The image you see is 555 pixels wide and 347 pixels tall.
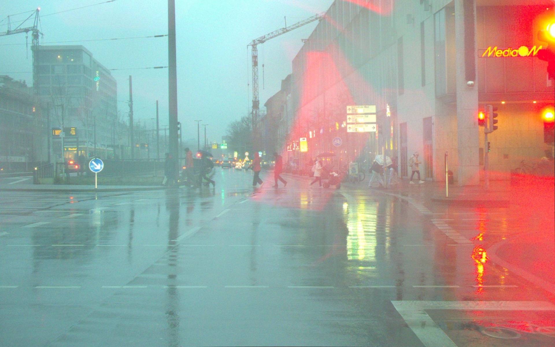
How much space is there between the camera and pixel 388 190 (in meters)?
59.7

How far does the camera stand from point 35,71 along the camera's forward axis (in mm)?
41652

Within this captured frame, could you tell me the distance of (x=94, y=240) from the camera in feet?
139

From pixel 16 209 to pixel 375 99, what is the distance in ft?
83.4

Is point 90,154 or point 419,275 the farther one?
point 419,275

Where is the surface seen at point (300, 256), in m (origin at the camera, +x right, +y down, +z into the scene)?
(1.52, 5.23, 59.98)

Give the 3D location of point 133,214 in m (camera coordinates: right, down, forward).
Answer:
(-6.12, 1.91, 42.63)

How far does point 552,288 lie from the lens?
11.3 meters

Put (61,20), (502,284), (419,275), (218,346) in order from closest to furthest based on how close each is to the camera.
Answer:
(218,346) → (502,284) → (61,20) → (419,275)

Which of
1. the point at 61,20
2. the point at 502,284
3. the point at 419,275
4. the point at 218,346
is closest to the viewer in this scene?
the point at 218,346

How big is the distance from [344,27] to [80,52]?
21.6 metres

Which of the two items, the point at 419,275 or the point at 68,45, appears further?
the point at 419,275

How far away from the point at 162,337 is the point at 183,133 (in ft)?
134

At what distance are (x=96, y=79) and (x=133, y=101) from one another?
1775 mm

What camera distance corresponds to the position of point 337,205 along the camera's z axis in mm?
60065

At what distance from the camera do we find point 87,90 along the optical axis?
42.2 metres

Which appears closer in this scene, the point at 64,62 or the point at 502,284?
the point at 502,284

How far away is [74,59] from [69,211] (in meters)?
6.43

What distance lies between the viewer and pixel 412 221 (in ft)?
195

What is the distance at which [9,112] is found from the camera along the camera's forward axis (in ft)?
136

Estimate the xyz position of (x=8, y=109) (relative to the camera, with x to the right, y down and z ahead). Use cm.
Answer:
(-1121, -252, 4161)

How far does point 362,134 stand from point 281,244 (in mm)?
8234

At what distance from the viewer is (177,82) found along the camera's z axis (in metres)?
42.8
